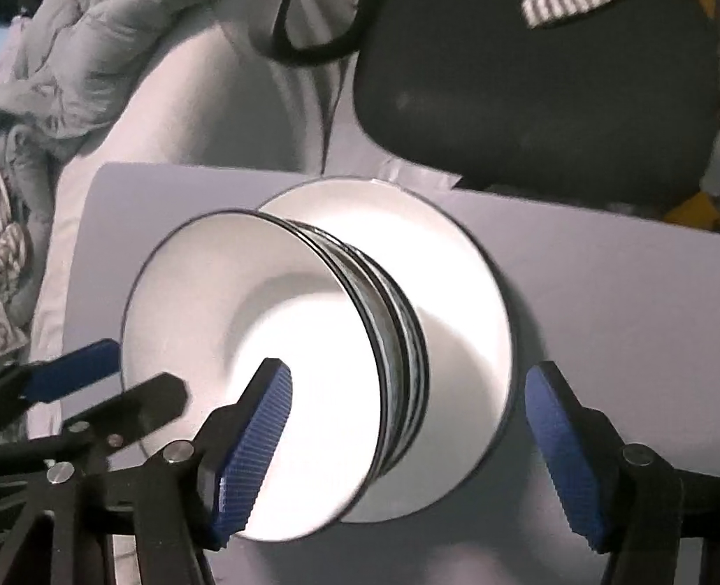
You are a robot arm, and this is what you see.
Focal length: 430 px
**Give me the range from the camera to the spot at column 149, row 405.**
5.3 in

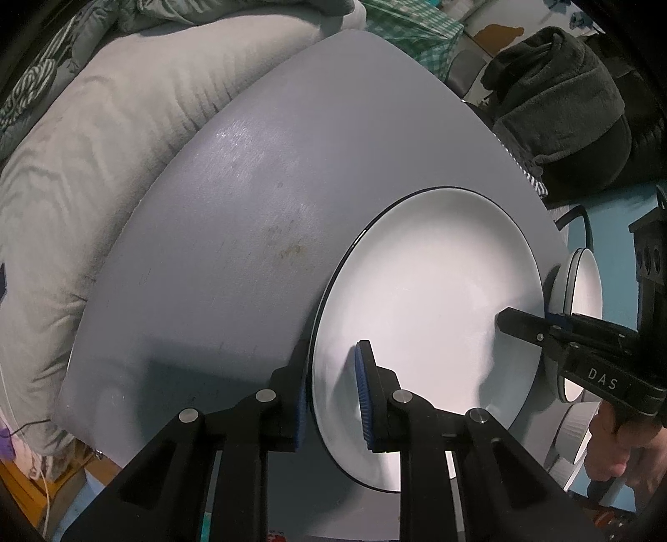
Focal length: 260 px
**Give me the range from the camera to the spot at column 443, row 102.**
6.2 in

